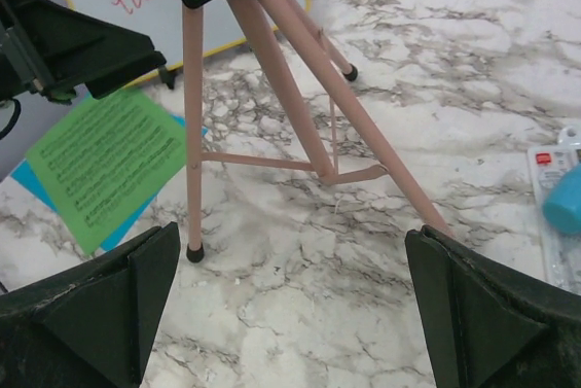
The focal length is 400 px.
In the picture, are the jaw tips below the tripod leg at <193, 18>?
Yes.

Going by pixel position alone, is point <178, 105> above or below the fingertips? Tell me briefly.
In the image, point <178, 105> is above the fingertips.

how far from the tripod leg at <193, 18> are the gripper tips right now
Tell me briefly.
The gap from the gripper tips to the tripod leg at <193, 18> is around 165 mm.

